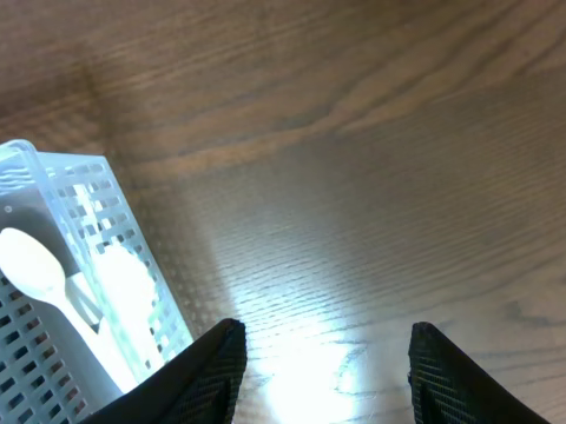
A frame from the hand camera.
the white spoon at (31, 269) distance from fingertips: 302 mm.
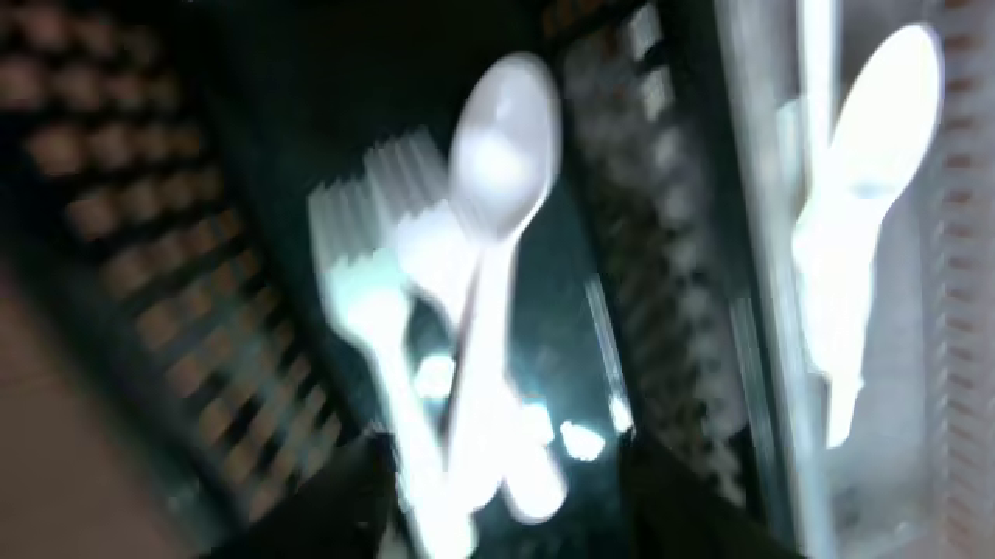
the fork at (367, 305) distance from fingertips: 93 mm.
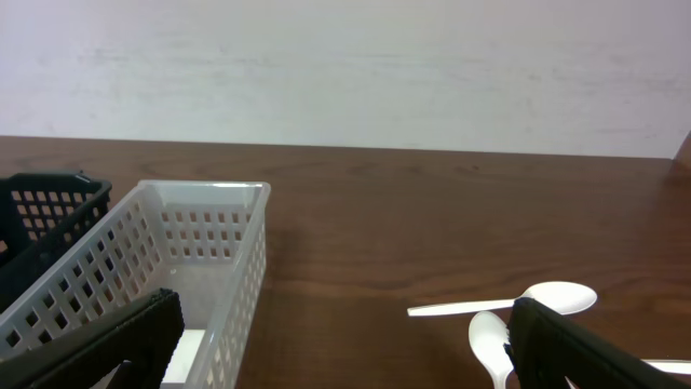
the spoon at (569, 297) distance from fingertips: 301 mm.
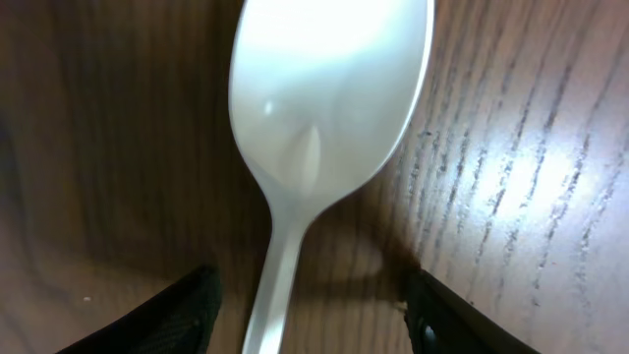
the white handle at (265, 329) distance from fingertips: 23 mm.
